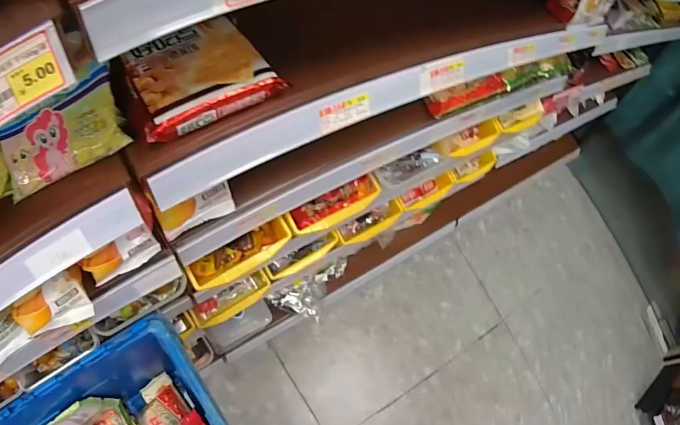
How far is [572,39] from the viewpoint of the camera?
659mm

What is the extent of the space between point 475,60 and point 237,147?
0.342 meters

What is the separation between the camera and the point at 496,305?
157.2cm

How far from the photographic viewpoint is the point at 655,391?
1.472 meters

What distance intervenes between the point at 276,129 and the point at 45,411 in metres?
0.617

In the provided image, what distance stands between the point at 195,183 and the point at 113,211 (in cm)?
8.6

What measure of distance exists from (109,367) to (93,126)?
588 mm

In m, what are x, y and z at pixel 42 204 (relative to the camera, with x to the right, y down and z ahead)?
(-0.271, -0.021, 0.336)

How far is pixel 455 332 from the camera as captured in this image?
1476 millimetres

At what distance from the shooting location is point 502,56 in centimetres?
56.9

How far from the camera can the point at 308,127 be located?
0.458m

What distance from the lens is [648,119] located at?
57.92 inches

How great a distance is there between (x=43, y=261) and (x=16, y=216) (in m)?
0.053

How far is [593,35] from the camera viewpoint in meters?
0.701

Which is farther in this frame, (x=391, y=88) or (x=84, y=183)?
(x=391, y=88)

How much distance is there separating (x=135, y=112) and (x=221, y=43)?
10.9cm

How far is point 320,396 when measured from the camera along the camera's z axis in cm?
127.4

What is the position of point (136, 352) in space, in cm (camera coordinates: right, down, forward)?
(-39.4, 26.1, 74.4)

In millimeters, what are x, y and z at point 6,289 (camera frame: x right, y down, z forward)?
(-309, 56, 315)
